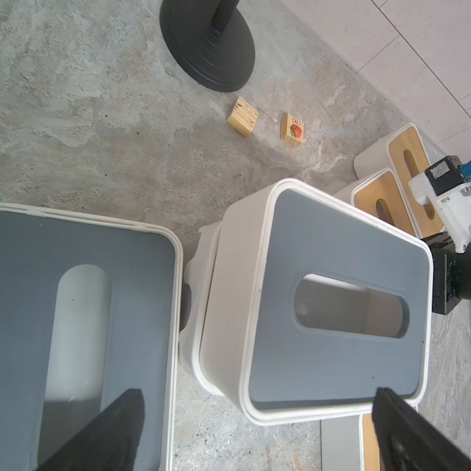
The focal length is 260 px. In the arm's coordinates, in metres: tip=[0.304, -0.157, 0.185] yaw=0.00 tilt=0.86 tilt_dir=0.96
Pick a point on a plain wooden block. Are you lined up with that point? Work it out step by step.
Plain wooden block: pixel (244, 116)
Going straight down, the gripper lands at: (169, 350)
Gap right in the picture ~ 0.077 m
Gap up in the picture ~ 0.231 m
Picture right, in the arm's axes = (cos(yaw), sin(yaw)) = (cos(0.00), sin(0.00)) = (1.000, 0.000)
Picture up, in the arm's axes = (-sin(yaw), cos(yaw)) = (0.000, 1.000)
Move = gap right * picture right + gap up * picture up = 0.077 * (1.000, 0.000) + 0.231 * (0.000, 1.000) = (0.077, 0.231) m
Target = tip + move = (0.304, -0.157) + (0.077, 0.231) = (0.381, 0.074) m
Distance to move = sqrt(0.077**2 + 0.231**2) = 0.243 m
Lined up (within 0.02 m)? 0.243 >= 0.02, so no
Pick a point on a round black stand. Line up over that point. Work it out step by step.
Round black stand: pixel (205, 28)
Going straight down, the gripper lands at: (169, 350)
Gap right in the picture ~ 0.025 m
Gap up in the picture ~ 0.312 m
Picture right, in the arm's axes = (cos(yaw), sin(yaw)) = (cos(0.00), sin(0.00)) = (1.000, 0.000)
Picture up, in the arm's axes = (-sin(yaw), cos(yaw)) = (0.000, 1.000)
Move = gap right * picture right + gap up * picture up = 0.025 * (1.000, 0.000) + 0.312 * (0.000, 1.000) = (0.025, 0.312) m
Target = tip + move = (0.304, -0.157) + (0.025, 0.312) = (0.329, 0.155) m
Distance to move = sqrt(0.025**2 + 0.312**2) = 0.313 m
Lined up before moving (within 0.02 m)? 0.313 >= 0.02, so no
